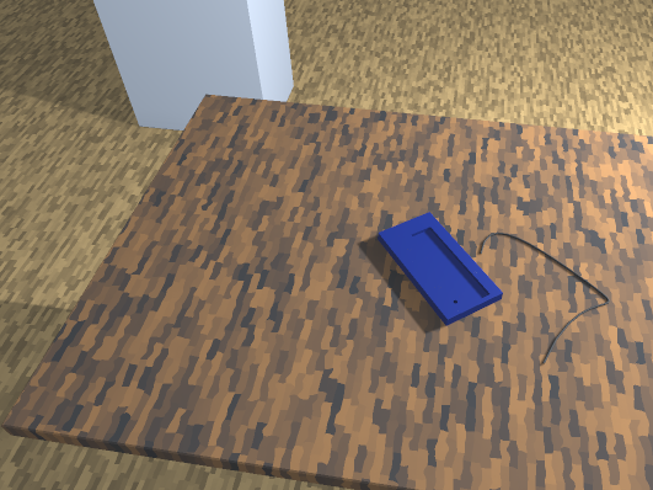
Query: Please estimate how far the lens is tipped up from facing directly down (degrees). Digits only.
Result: 44
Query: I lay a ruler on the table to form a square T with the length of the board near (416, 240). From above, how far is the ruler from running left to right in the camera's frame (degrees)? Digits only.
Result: 23
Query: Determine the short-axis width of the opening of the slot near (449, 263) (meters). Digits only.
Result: 0.037
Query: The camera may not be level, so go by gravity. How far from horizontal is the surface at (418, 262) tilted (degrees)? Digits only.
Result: 0
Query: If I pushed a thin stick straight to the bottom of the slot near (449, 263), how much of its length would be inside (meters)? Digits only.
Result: 0.006
